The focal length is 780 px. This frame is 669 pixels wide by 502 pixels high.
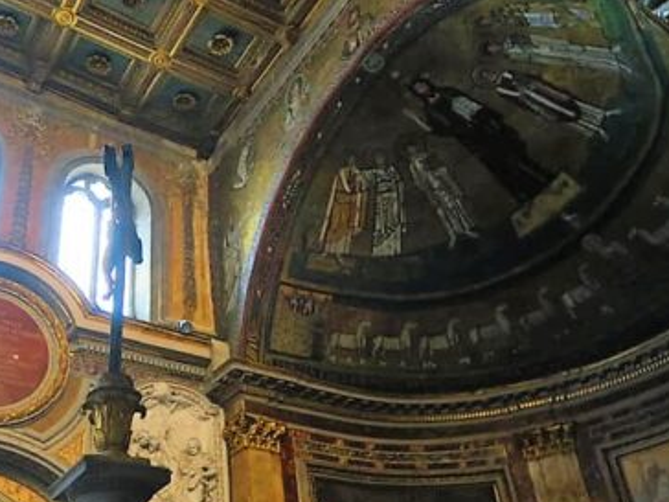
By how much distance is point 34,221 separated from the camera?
1070 centimetres

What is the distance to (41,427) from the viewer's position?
896cm

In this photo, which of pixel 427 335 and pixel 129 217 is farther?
pixel 427 335

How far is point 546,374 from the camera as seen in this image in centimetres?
1257

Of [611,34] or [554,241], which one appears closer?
[611,34]

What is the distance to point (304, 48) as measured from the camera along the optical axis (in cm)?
1215

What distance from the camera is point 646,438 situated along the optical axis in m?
11.6

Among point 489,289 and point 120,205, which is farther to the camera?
point 489,289

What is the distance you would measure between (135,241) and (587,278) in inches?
333

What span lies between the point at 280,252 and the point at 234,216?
4.43 ft

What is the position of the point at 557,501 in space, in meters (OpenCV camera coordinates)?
(3.29, 3.70, 11.53)

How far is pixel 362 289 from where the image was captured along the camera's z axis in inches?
486

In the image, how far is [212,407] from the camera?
1056 centimetres

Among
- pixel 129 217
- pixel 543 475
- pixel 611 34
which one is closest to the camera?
pixel 129 217

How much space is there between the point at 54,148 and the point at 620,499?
9.91 metres

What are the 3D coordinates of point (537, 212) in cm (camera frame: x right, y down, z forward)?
(312, -58, 1224)

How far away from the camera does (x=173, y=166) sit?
13.3 m

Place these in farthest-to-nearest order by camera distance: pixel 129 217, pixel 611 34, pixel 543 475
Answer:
1. pixel 543 475
2. pixel 611 34
3. pixel 129 217

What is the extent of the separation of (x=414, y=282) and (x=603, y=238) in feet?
9.59

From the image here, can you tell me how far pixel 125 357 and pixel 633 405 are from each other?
24.7 feet

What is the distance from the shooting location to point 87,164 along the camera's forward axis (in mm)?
12072

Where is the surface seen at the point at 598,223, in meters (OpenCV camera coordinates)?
(3.97, -0.41, 12.02)

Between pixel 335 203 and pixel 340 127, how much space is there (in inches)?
46.5
